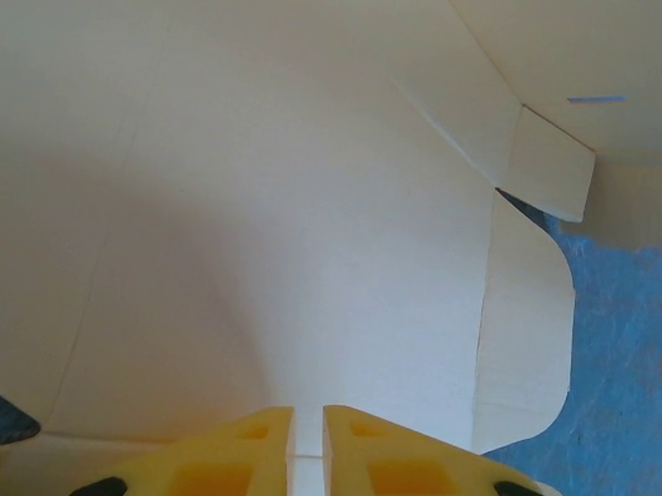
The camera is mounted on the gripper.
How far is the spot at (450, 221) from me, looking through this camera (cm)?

Estimated at 17.7 centimeters.

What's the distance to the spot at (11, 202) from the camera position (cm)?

Around 7.4 centimeters.

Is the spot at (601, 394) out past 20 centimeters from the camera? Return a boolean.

true

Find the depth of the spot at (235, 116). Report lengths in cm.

10.9 centimeters, roughly.

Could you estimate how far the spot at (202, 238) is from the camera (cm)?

10.2 centimeters.

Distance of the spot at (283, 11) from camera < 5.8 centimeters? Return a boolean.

false

